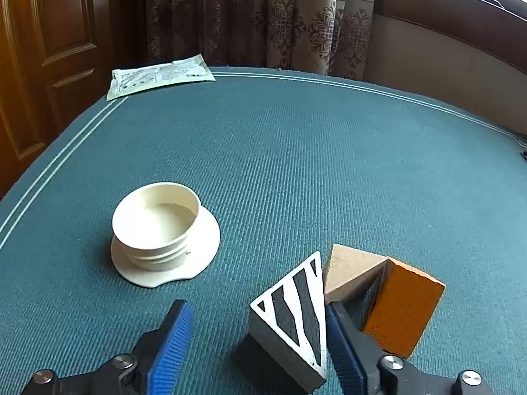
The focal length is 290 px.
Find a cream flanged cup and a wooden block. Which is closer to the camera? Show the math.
Cream flanged cup: at (153, 223), depth ≈ 15.2 cm
Wooden block: at (352, 269), depth ≈ 11.6 cm
Compare the depths: 11.6 < 15.2
Answer: wooden block
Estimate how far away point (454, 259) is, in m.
0.16
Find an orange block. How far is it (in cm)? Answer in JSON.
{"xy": [408, 297], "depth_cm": 11.5}
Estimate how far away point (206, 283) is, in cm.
14.3
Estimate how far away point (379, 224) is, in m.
0.17
